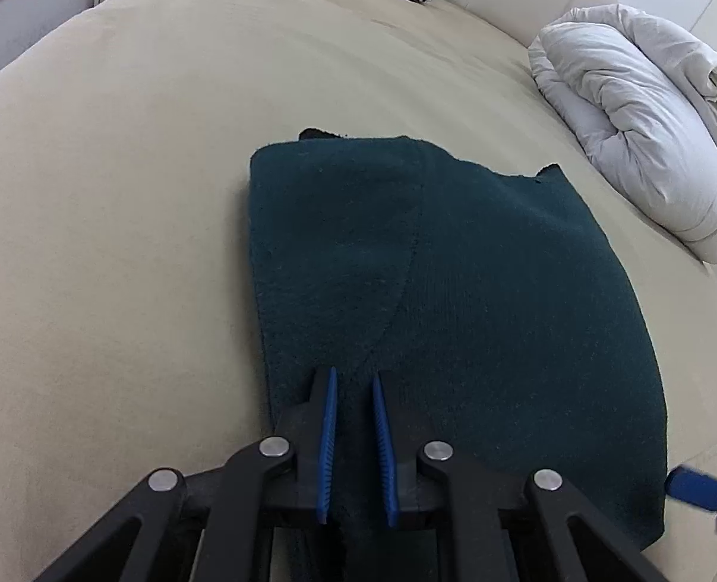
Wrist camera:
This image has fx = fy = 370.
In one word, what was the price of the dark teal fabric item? Unknown
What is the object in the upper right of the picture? A rolled-up white duvet
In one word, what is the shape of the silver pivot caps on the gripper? Round
Now determine: pixel (x=286, y=130) or the bed located at (x=111, y=231), which is farther from the camera? pixel (x=286, y=130)
